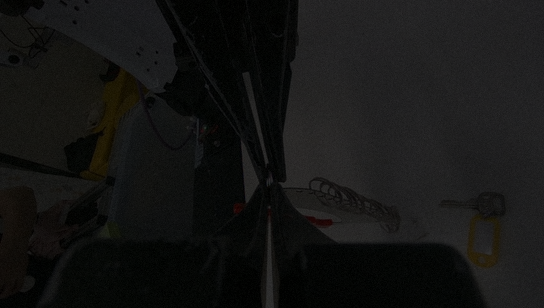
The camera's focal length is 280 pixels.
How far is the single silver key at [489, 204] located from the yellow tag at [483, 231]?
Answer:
27 mm
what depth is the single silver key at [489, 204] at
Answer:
260 mm
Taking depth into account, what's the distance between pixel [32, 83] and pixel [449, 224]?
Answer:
3113 mm
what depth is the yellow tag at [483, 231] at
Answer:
256 mm
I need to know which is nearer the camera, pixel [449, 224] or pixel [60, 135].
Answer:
Pixel [449, 224]
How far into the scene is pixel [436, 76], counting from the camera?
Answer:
341 mm
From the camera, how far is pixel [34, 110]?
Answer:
2307 mm
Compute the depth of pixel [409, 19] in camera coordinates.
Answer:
398 mm
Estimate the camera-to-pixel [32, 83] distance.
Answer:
2340 mm
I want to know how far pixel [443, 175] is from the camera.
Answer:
295 mm
